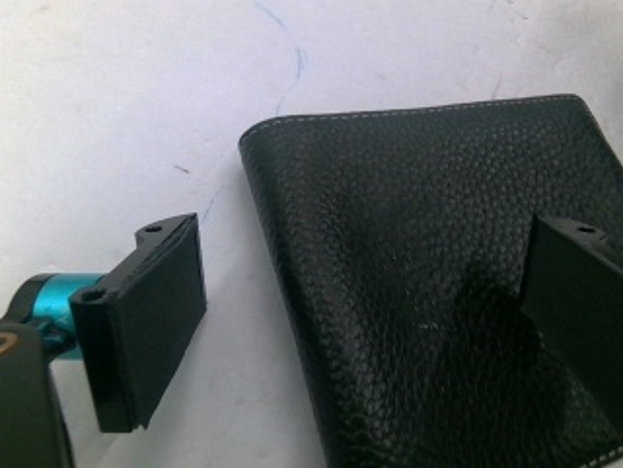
**Guess how far point <117, 351> is from the lens. Report lengths in inches. Tell me briefly.**
About 2.4 in.

**Straight-line distance, point <34, 350> to point <117, 351>? Report lengths in inches. Tell me briefly.**
Roughly 0.4 in in a straight line.

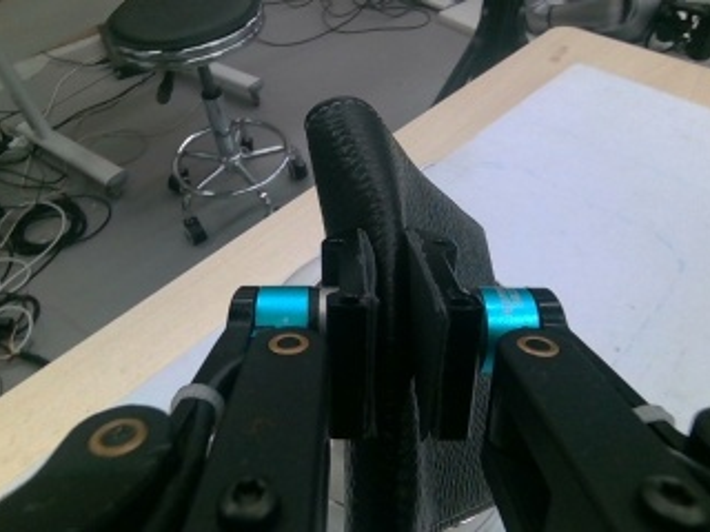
**Guess how far point <475, 127> is from the lens. Report lengths in inches. Tell me briefly.**
About 18.8 in.

**Straight-line distance, point <260, 116> to point <622, 309>? Report lengths in inches. Tell me briefly.**
Roughly 56.4 in in a straight line.

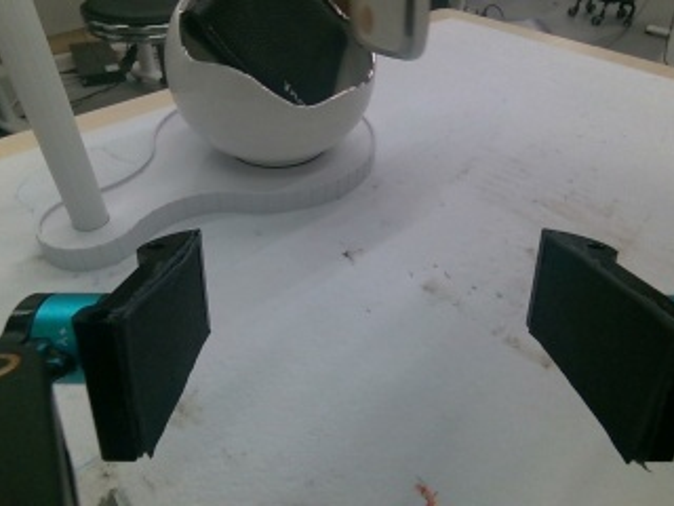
**Guess how far point <266, 395> is from the lens. Report lengths in inches. Tell me briefly.**
About 7.9 in.

**Straight-line distance, point <266, 395> to point <628, 357>? Report lengths in inches. Tell me briefly.**
Roughly 6.1 in in a straight line.

